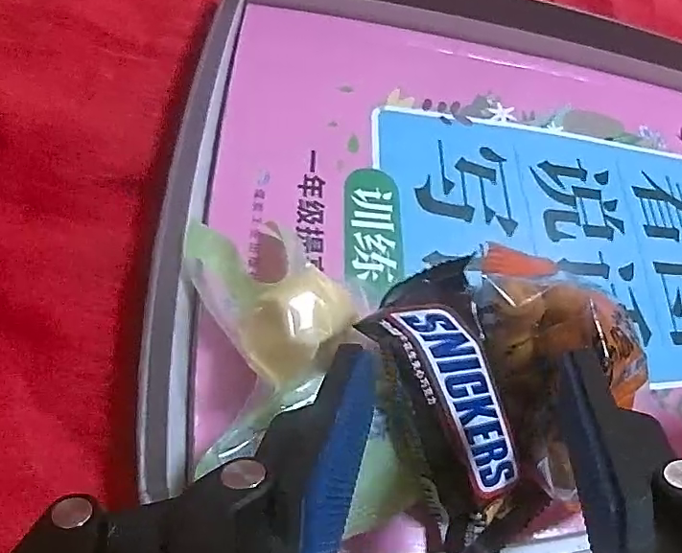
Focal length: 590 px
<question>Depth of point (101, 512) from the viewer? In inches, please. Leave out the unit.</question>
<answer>3.2</answer>
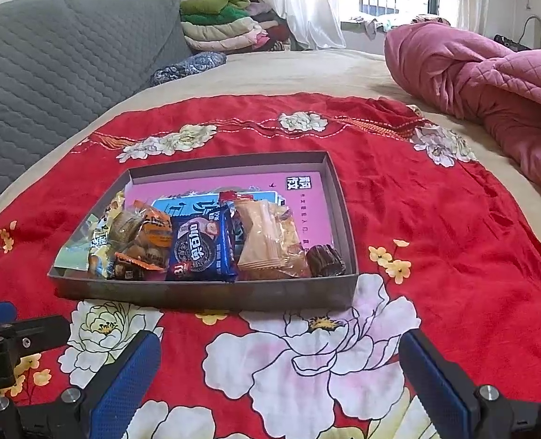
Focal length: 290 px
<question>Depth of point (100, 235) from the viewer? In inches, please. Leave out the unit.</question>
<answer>10.4</answer>
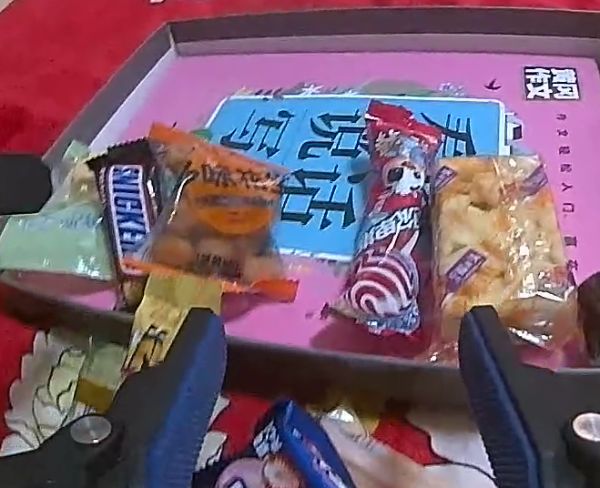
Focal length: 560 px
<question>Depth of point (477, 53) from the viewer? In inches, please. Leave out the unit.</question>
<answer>12.2</answer>
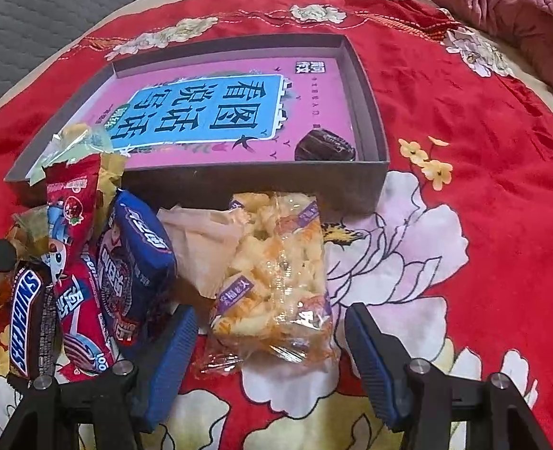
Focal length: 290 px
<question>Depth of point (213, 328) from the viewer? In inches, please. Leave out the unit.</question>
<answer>4.1</answer>
